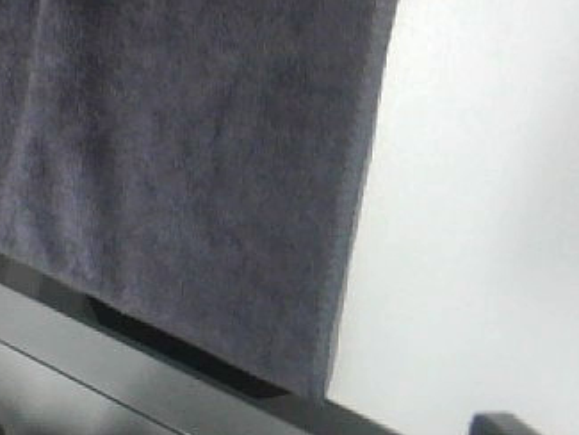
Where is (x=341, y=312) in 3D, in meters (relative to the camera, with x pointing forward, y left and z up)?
(0.283, -0.016, -0.030)

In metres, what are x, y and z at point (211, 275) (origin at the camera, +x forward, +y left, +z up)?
(0.296, 0.026, -0.019)

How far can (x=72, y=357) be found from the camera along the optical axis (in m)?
0.514

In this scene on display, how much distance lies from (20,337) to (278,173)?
303 mm

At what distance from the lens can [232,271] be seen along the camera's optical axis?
292 millimetres

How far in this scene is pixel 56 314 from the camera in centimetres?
51.1

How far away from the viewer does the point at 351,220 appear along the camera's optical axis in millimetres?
274

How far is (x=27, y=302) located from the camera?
1.692 ft

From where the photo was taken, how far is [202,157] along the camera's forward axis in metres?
0.286

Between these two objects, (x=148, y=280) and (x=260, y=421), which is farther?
(x=260, y=421)

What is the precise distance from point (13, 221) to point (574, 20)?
0.198m

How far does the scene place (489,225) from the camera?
0.259 metres

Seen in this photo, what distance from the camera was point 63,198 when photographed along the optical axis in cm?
30.8

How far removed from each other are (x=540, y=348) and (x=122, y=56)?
15.7 centimetres

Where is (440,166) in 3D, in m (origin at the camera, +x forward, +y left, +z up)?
(0.260, -0.043, 0.014)

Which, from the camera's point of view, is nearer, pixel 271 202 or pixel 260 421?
pixel 271 202

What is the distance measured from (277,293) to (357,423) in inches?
1.98

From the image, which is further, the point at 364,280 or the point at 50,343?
the point at 50,343

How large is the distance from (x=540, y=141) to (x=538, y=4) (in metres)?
0.036

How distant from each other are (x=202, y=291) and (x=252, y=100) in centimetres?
6.8

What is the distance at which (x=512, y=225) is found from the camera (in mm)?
257
